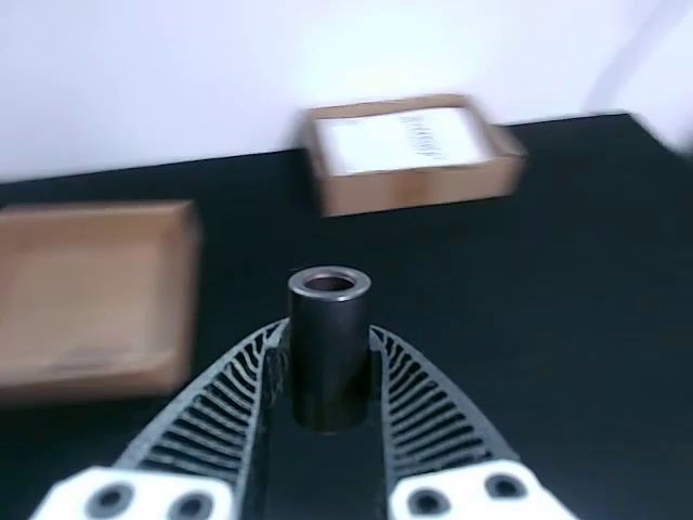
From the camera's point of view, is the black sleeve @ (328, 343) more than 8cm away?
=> yes
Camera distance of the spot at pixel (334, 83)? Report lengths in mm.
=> About 500mm from the camera.
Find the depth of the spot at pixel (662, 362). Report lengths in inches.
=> Close to 15in.
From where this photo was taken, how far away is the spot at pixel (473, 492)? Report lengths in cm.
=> It's about 8cm away.
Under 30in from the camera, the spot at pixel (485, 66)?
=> yes
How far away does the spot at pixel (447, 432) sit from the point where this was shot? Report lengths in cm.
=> Approximately 9cm.
